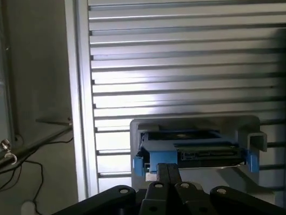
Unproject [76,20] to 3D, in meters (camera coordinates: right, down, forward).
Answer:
(-0.110, -0.145, 0.354)

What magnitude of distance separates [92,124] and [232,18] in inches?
11.35

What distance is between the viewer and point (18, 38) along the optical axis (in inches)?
45.86

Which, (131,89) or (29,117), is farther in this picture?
(29,117)

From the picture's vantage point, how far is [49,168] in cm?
120.6

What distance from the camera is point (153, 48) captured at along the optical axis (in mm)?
347

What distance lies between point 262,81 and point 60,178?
3.851 feet

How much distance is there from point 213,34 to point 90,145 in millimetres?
274

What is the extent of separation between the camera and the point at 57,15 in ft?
3.746

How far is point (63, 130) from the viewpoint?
70.3 centimetres

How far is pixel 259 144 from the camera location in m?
0.316

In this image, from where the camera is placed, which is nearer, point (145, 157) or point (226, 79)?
point (145, 157)

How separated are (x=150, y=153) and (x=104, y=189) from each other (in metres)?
0.208

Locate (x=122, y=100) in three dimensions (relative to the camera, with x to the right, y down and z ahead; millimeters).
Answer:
(-34, -12, 356)

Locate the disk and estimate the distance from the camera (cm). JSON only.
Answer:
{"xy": [194, 149], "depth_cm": 21.5}

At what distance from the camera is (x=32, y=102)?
3.888ft

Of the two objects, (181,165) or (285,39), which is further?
(285,39)

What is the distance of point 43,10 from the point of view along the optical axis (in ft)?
3.758
